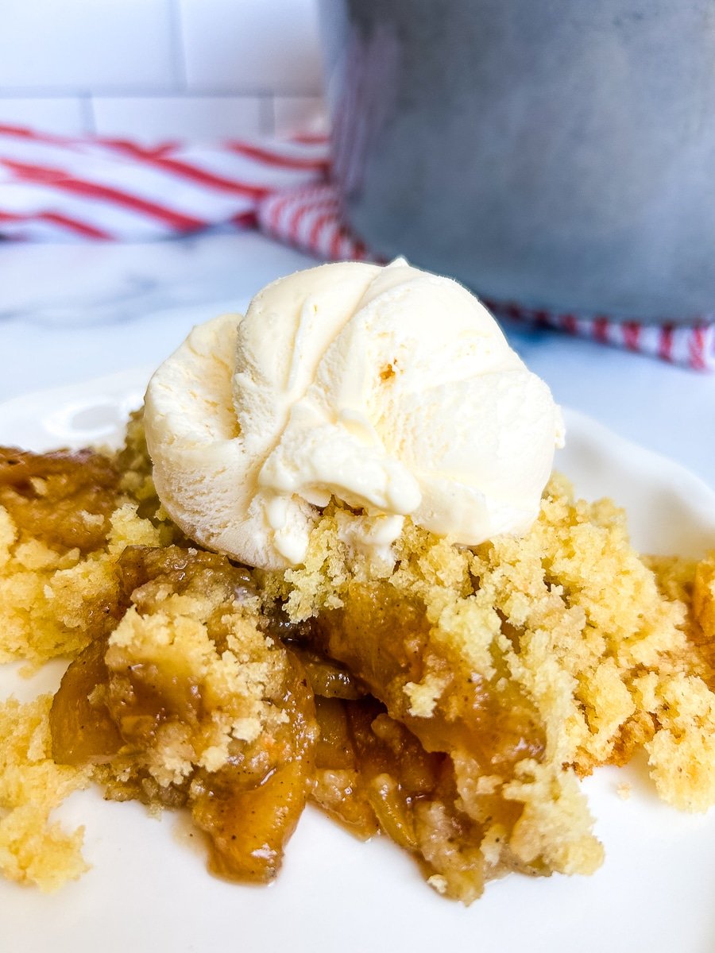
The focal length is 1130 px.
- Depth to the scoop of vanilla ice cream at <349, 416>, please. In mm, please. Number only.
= 169
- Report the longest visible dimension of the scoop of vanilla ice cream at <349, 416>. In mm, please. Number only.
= 63
